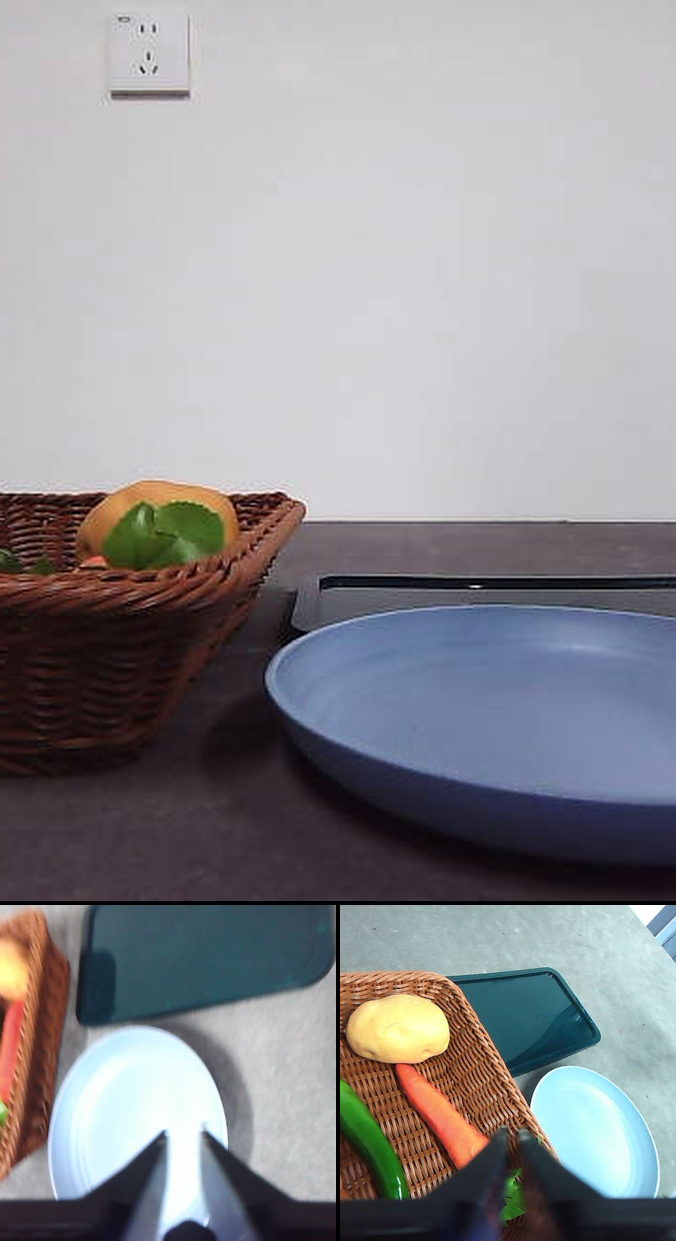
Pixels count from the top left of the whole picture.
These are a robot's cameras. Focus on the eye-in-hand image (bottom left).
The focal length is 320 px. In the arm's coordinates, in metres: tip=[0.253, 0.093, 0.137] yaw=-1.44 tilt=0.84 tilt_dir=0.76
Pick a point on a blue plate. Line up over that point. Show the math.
Blue plate: pixel (135, 1084)
Where the gripper would land: (285, 1159)
Gap right in the picture ≈ -0.138 m
Gap up in the picture ≈ 0.071 m
Picture right, in the arm's axes = (cos(yaw), sin(yaw)) = (cos(-1.44), sin(-1.44)) = (0.130, -0.991)
Picture up, in the arm's axes = (-sin(yaw), cos(yaw)) = (0.991, 0.130)
Move = gap right × picture right + gap up × picture up = -0.138 × (0.130, -0.991) + 0.071 × (0.991, 0.130) = (0.052, 0.146) m
Goal = tip + move = (0.253, 0.093) + (0.052, 0.146) = (0.305, 0.239) m
Distance to move = √(0.052² + 0.146²) = 0.155 m
Lined up before the move (within 0.02 m)? 0.155 ≥ 0.02, so no
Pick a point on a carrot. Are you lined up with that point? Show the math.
Carrot: pixel (6, 1049)
Where the gripper would land: (285, 1159)
Gap right in the picture ≈ -0.282 m
Gap up in the picture ≈ 0.118 m
Picture right, in the arm's axes = (cos(yaw), sin(yaw)) = (cos(-1.44), sin(-1.44)) = (0.130, -0.991)
Picture up, in the arm's axes = (-sin(yaw), cos(yaw)) = (0.991, 0.130)
Move = gap right × picture right + gap up × picture up = -0.282 × (0.130, -0.991) + 0.118 × (0.991, 0.130) = (0.080, 0.295) m
Goal = tip + move = (0.253, 0.093) + (0.080, 0.295) = (0.333, 0.388) m
Distance to move = √(0.080² + 0.295²) = 0.306 m
Lined up (within 0.02 m)? 0.306 ≥ 0.02, so no
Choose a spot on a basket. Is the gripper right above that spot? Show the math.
Basket: pixel (45, 1040)
Where the gripper would land: (285, 1159)
Gap right in the picture ≈ -0.223 m
Gap up in the picture ≈ 0.118 m
Picture right, in the arm's axes = (cos(yaw), sin(yaw)) = (cos(-1.44), sin(-1.44)) = (0.130, -0.991)
Picture up, in the arm's axes = (-sin(yaw), cos(yaw)) = (0.991, 0.130)
Move = gap right × picture right + gap up × picture up = -0.223 × (0.130, -0.991) + 0.118 × (0.991, 0.130) = (0.088, 0.236) m
Goal = tip + move = (0.253, 0.093) + (0.088, 0.236) = (0.341, 0.329) m
Distance to move = √(0.088² + 0.236²) = 0.252 m
Lined up (within 0.02 m)? 0.252 ≥ 0.02, so no
